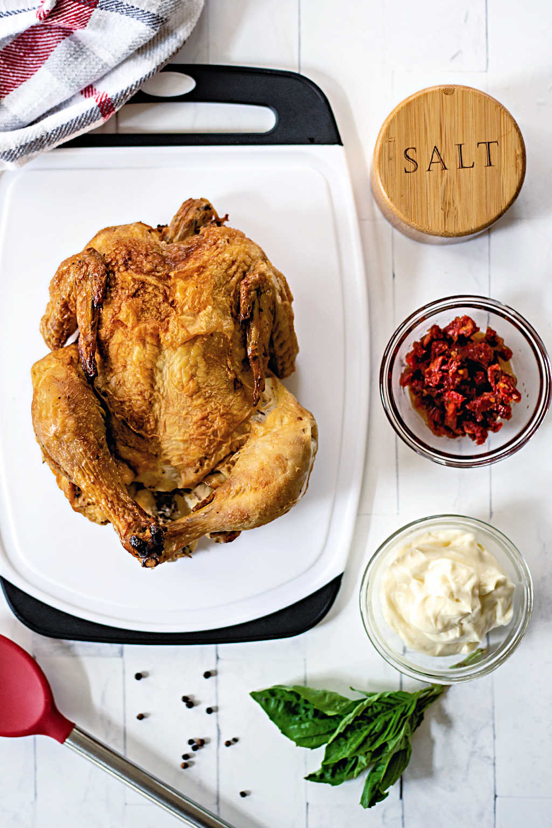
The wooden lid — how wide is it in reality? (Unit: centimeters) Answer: It measures about 8.9 cm.
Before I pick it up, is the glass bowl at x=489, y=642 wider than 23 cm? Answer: No.
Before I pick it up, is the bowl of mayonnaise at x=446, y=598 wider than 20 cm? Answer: No.
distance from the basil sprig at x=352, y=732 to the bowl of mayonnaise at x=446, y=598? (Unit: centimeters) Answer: Straight line: 10.1 cm.
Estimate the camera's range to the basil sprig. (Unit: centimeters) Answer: 56.9 cm.
